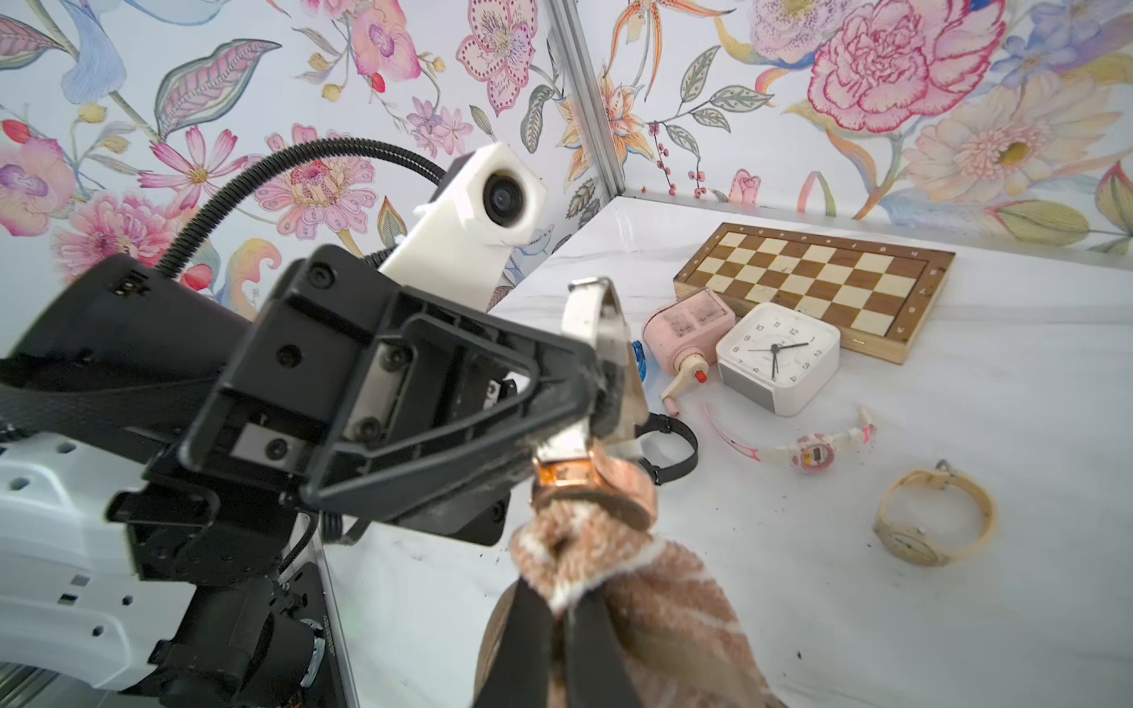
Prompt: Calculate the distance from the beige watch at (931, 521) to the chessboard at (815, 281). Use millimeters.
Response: roughly 230 mm

